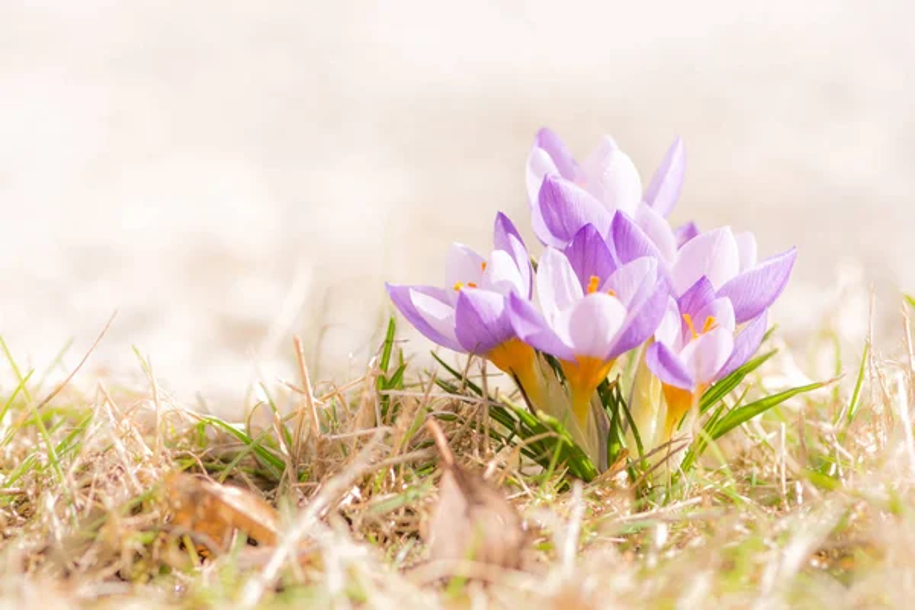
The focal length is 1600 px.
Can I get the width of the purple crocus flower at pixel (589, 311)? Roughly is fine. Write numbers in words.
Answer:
Four centimetres.
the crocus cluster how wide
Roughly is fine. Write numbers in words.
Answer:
Ten centimetres.
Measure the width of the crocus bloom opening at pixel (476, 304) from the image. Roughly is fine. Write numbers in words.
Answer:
Four centimetres.
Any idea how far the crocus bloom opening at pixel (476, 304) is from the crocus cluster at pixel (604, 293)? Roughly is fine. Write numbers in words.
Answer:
Three centimetres.
